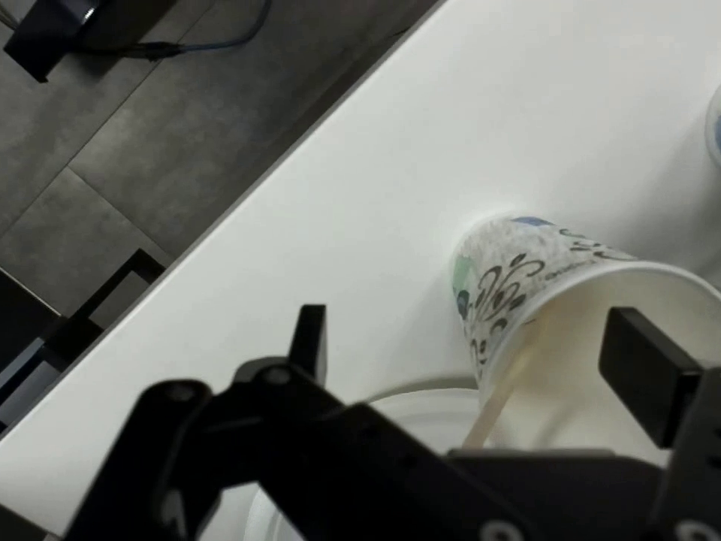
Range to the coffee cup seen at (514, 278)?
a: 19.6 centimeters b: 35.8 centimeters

a

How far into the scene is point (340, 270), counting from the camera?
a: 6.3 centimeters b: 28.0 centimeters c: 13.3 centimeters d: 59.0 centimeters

b

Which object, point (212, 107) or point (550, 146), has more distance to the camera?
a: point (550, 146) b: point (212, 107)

b

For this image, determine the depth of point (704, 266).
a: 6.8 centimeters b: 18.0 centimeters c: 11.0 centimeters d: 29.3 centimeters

d

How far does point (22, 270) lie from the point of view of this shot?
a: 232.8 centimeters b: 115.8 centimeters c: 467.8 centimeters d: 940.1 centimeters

b

